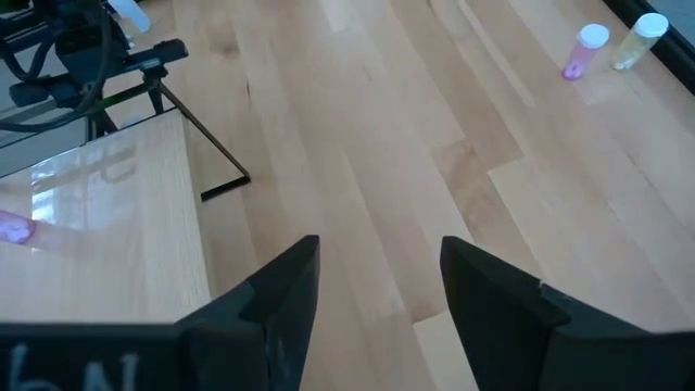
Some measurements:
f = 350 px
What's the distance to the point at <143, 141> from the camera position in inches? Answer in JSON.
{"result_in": 12.3}

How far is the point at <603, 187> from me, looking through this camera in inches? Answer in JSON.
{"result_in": 14.4}

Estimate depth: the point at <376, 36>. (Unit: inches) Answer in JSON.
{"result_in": 19.6}

